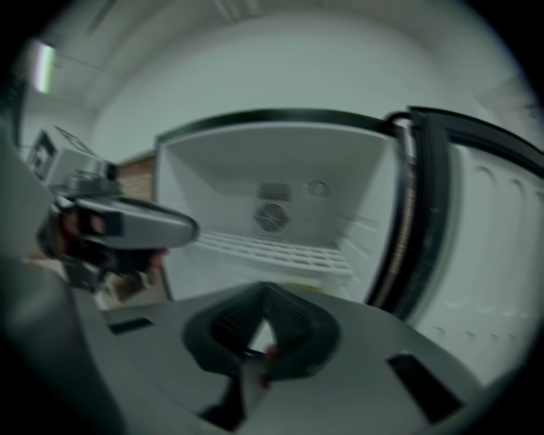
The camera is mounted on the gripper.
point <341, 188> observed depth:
278 millimetres
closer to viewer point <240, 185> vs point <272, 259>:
Point <272, 259>
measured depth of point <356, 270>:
177 millimetres
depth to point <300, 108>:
129 millimetres
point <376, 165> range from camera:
141 millimetres
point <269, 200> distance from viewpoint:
368 millimetres
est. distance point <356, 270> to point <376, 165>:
161 millimetres
